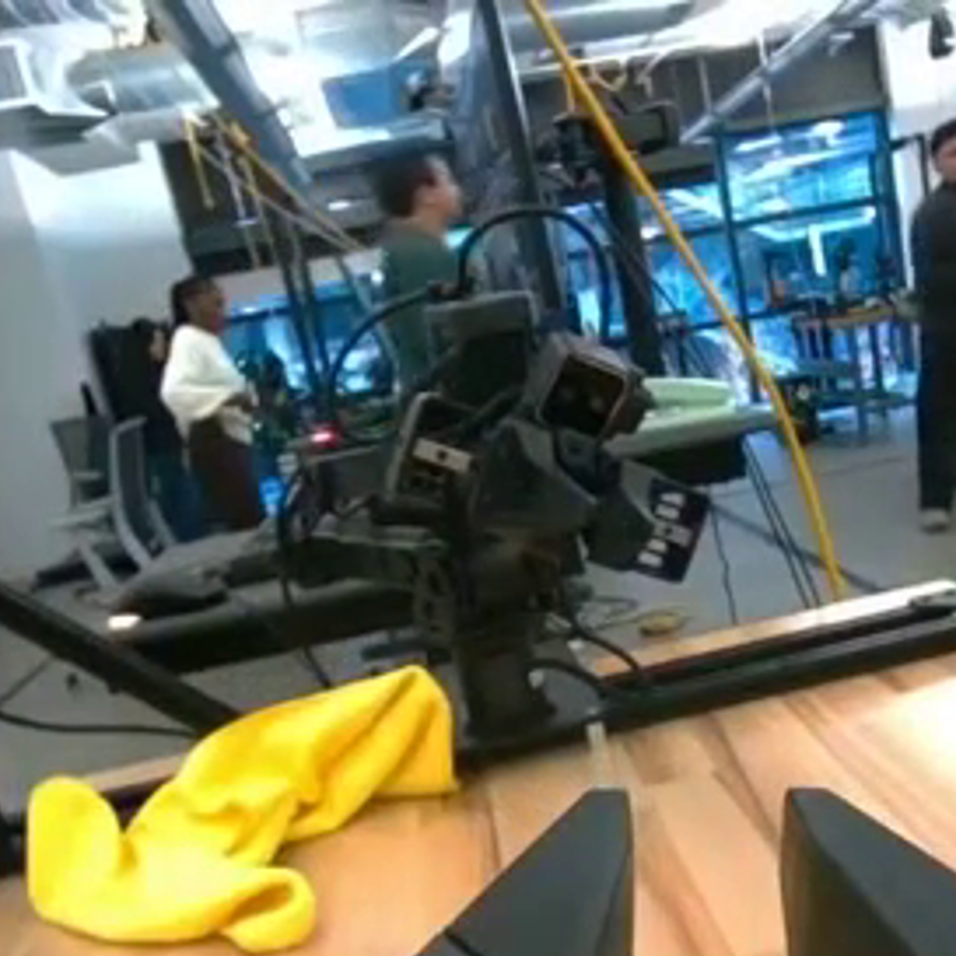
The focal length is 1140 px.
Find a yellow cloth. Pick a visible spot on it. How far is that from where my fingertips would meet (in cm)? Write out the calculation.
Where the fingertips would meet: at (727, 833), depth ≈ 10.9 cm
Yellow cloth: at (176, 877), depth ≈ 63.2 cm
Forward = object depth - fingertip depth = 63.2 - 10.9 = 52.3 cm
Right of the fingertips ≈ -25.6 cm
Down from the fingertips ≈ 11.4 cm
Distance = √(forward² + right² + down²) = √(52.3² + (-25.6)² + 11.4²) = 59.3 cm
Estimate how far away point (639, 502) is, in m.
0.63
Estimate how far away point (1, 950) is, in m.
0.64
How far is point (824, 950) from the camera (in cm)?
9.3
